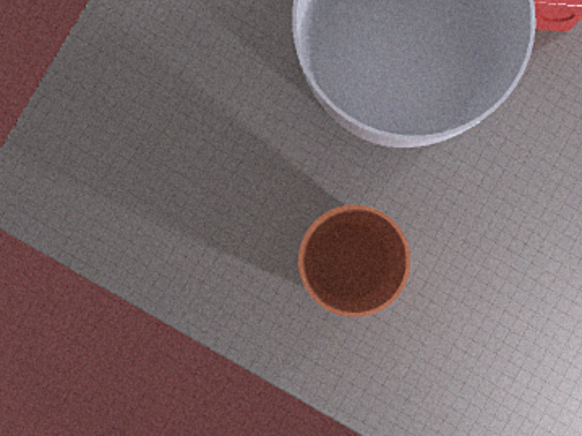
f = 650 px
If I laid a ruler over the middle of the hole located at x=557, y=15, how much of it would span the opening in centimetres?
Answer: about 3.7 centimeters
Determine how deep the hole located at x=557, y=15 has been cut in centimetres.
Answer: about 0.4 centimeters
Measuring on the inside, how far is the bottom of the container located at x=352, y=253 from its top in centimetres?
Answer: about 14.2 centimeters
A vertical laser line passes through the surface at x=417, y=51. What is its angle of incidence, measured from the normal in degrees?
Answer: about 0°
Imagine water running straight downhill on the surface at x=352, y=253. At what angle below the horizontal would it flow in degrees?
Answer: about 0°
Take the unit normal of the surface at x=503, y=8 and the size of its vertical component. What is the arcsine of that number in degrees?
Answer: about 7°
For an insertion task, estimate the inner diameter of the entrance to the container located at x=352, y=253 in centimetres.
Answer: about 9.7 centimeters
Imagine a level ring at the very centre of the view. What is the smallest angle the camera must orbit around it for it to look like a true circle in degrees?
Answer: about 5°
